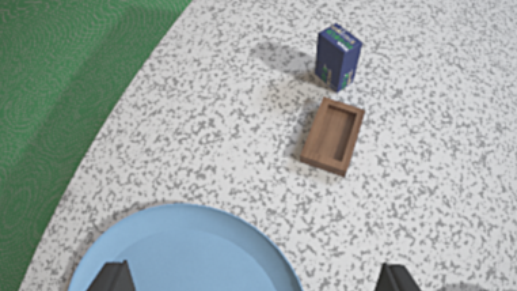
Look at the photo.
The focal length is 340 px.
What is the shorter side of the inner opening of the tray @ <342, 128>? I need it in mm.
36
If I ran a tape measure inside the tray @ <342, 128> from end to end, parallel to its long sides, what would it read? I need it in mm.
66
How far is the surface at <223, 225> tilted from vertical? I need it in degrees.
60
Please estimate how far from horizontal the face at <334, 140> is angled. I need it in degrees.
0
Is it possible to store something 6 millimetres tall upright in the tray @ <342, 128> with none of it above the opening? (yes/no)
yes
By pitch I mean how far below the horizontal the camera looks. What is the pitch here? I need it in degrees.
61
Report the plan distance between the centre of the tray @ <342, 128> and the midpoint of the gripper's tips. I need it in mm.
192
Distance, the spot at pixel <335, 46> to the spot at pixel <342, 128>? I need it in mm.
92
